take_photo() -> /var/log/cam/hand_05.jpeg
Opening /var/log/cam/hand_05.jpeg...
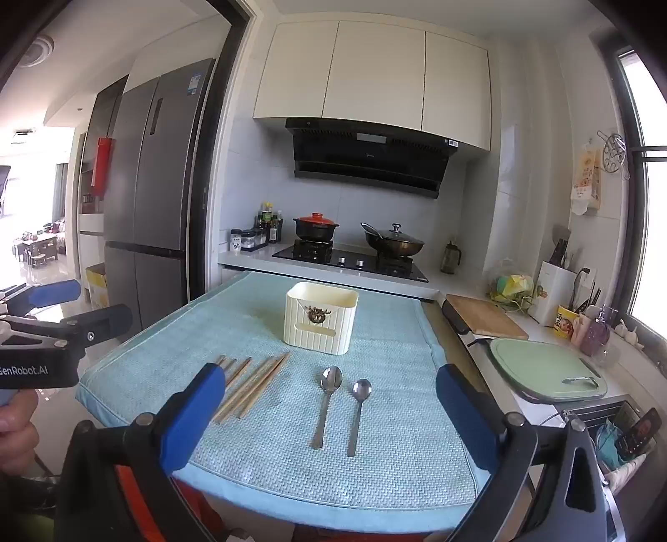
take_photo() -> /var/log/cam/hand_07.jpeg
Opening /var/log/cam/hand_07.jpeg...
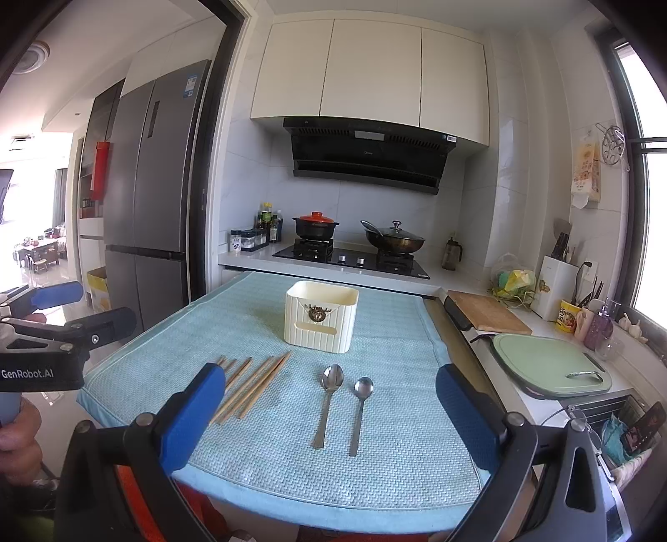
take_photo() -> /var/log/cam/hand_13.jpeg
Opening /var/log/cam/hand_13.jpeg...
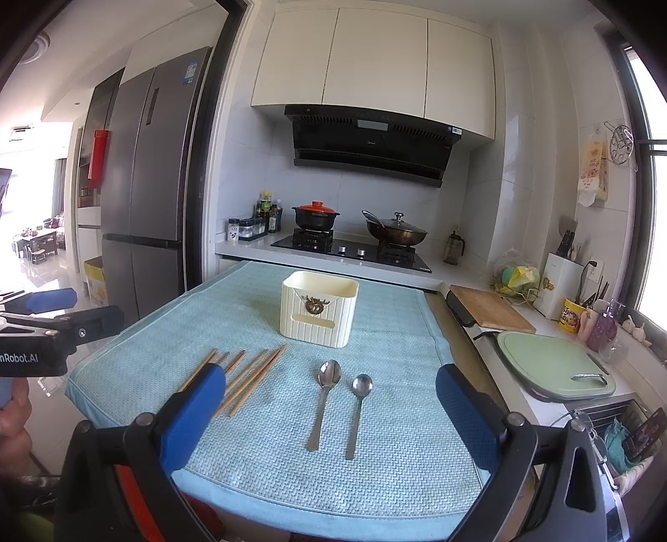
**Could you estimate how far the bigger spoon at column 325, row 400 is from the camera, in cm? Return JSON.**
{"result_cm": 40.1}

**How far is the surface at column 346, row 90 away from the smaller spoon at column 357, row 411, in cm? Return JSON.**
{"result_cm": 129.1}

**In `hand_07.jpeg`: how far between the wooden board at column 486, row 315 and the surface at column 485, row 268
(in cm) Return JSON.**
{"result_cm": 46.2}

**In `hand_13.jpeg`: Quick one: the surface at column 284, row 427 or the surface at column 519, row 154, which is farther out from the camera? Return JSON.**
{"result": "surface at column 519, row 154"}

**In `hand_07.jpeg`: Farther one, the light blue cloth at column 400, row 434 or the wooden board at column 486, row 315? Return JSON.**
{"result": "wooden board"}

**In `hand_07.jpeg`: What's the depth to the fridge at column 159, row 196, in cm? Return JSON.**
{"result_cm": 104.6}

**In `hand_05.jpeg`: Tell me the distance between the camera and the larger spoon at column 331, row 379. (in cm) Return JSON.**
{"result_cm": 47.7}

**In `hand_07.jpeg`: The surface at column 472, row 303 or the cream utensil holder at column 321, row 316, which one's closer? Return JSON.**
{"result": "cream utensil holder at column 321, row 316"}

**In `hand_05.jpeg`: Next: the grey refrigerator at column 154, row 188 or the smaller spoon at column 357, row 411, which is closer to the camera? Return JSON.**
{"result": "smaller spoon"}

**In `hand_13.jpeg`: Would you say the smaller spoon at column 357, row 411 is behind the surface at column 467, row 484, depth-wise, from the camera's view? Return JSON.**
{"result": true}

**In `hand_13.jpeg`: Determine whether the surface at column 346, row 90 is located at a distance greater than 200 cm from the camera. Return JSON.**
{"result": false}

